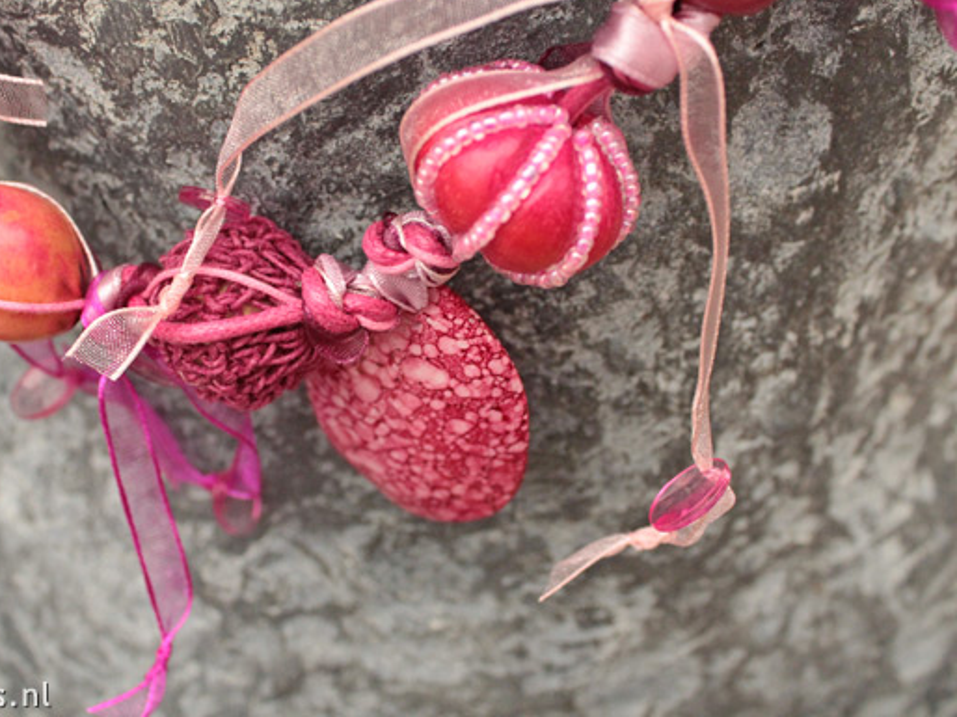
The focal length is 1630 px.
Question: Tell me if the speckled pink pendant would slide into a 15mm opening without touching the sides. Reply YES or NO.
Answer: NO

